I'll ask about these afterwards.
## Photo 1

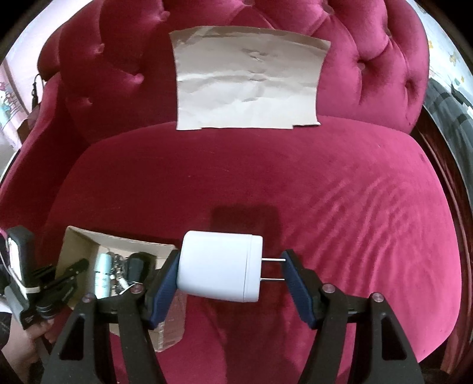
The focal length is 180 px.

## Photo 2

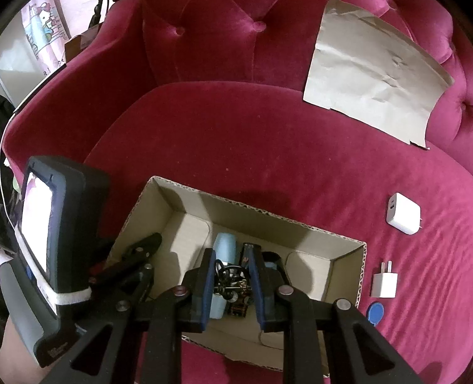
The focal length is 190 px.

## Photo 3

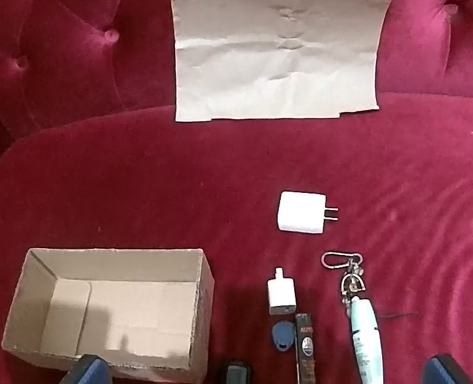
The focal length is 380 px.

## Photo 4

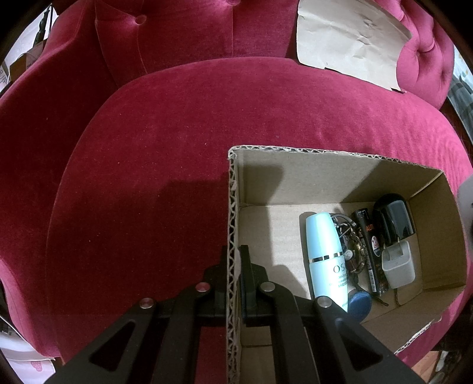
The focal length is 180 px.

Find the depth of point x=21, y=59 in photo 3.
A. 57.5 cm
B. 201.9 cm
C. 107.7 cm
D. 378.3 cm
A.
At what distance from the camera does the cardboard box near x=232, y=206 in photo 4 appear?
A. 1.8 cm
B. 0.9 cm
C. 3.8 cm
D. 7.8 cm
D.
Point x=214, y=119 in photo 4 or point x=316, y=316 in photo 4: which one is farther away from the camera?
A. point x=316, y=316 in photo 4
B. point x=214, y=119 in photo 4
B.
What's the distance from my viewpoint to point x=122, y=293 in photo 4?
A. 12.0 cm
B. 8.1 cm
A.
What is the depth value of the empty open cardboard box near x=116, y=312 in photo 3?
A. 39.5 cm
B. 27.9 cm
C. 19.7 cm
A.
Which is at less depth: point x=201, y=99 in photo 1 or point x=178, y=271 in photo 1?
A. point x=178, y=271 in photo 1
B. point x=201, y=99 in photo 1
A.
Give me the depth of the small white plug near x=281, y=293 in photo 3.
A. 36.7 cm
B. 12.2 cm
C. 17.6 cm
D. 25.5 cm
A.
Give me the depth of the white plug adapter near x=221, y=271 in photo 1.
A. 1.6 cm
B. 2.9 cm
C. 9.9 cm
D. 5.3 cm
C.
